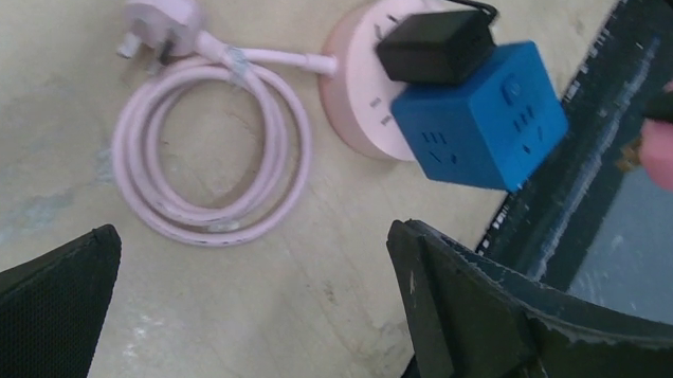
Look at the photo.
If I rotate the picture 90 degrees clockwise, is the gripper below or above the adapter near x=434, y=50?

Above.

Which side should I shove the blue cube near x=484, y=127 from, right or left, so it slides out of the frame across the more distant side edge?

Right.

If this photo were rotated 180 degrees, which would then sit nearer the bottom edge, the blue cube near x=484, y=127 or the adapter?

The adapter.

